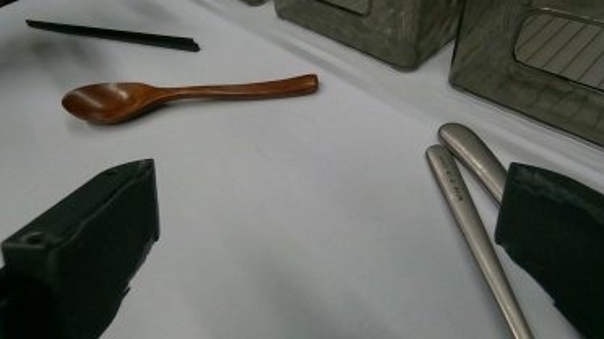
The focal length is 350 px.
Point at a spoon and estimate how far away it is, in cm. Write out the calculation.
Pixel: (99, 102)
Opposite edges: (62, 104), (302, 95)
Span in the image = √((302 - 62)² + (104 - 95)²) = 240 px
Actual span ≈ 17.0 cm
Distance from the camera = focal length · actual span / span in the image = 350 · 17.0 / 240 = 24.8 cm
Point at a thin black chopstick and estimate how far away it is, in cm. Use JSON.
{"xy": [172, 42], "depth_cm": 31.3}
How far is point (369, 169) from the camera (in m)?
0.190
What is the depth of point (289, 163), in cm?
20.2
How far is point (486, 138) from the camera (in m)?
0.191
